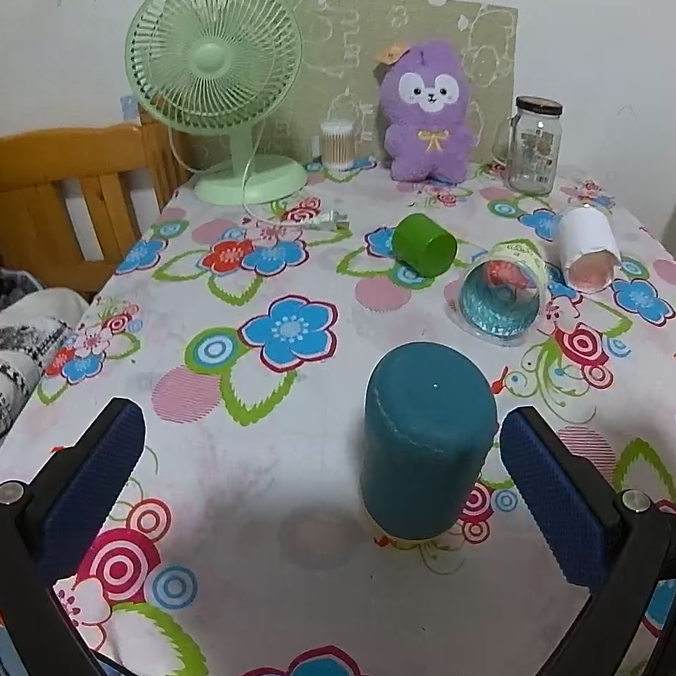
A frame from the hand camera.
From the viewpoint of someone looking back toward the camera, is the green fan on their right or left?
Right.
Which edge should a side-to-side scan start from, left or right, if the green fan is meant to come after the green cup?
Right.
In image coordinates where y increases downward, which object has the bigger y value: the green fan or the green cup?
The green cup.
